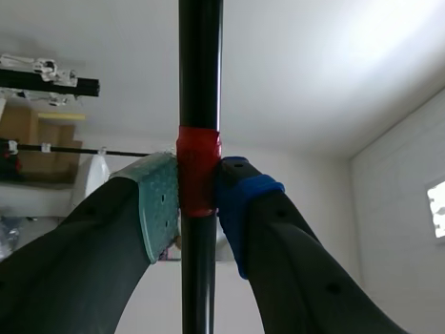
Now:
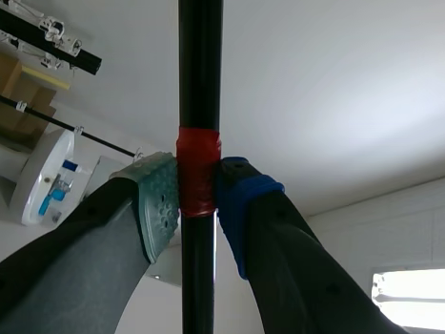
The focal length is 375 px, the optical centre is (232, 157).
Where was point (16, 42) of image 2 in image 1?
[22, 93]
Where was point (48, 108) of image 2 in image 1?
[73, 142]
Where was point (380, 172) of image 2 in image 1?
[401, 89]
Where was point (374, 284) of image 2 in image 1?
[432, 200]
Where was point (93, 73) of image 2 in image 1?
[96, 94]
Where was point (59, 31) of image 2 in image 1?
[52, 68]
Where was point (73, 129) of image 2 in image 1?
[98, 151]
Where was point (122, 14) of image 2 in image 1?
[100, 31]
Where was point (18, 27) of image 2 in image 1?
[18, 79]
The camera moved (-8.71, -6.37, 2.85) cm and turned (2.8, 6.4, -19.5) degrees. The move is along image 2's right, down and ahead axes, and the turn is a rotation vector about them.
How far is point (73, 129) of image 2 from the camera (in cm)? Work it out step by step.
In image 1: (98, 151)
Lens distortion: small
With the camera's turn undone = (98, 151) rotated by (-2.8, -6.4, 19.5) degrees = (57, 115)
Disparity in x = 57 − 73 = -16 px
Pixels from centre = 57 − 232 = -175 px
Depth = (focal length × move right − pixels from centre × move ahead) / disparity = (375 × (-8.71) − (-175) × 2.85) / (-16) = (-3266.25 − (-498.75)) / (-16) = -2767.5 / (-16) = 173.0 cm
